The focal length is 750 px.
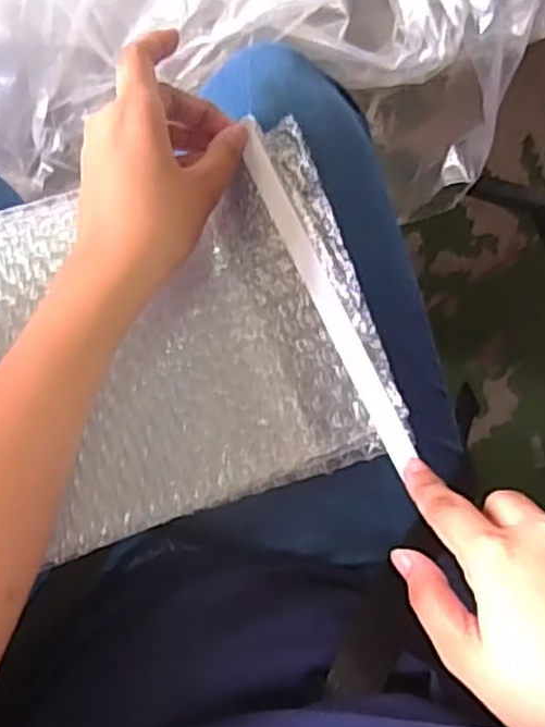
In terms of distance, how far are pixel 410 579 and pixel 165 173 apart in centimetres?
21.9

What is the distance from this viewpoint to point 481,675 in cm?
29.2

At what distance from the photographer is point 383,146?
2.798 ft

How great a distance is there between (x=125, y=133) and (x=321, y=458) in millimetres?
187

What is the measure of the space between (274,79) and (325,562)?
27.2cm

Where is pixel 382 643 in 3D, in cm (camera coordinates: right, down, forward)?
(5.0, 12.9, 34.3)

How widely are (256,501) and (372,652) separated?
0.348ft

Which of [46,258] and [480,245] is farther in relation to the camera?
[480,245]

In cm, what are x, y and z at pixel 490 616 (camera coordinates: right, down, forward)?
(8.2, 9.7, 29.1)

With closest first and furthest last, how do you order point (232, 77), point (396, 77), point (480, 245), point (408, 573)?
1. point (408, 573)
2. point (232, 77)
3. point (396, 77)
4. point (480, 245)

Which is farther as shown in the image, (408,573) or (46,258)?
(46,258)

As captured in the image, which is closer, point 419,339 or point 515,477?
point 419,339

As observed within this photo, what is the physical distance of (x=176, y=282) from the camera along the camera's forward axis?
0.401 m

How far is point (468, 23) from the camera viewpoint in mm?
592

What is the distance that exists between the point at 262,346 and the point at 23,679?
0.665 ft

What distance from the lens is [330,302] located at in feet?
1.291

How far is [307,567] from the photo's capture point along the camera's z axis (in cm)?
39.3

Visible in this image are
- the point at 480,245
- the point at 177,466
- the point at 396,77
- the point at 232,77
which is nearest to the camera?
the point at 177,466

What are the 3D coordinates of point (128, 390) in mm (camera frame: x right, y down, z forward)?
(-76, 14, 383)

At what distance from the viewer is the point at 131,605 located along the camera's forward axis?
1.187 ft

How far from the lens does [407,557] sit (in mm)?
343

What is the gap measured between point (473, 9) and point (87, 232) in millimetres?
378

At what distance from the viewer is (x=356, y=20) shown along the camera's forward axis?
2.285 ft
